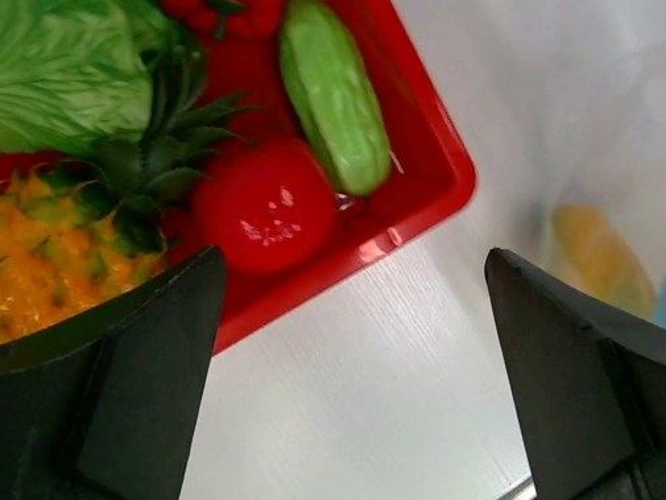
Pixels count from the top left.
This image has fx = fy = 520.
Would moving the pineapple at (63, 238) rightward in the camera view bring it horizontally closer to the green vegetable at (325, 73)?
Yes

In a Ken Burns effect going from the green vegetable at (325, 73) to the pineapple at (63, 238), does the view drift left or right?
Left

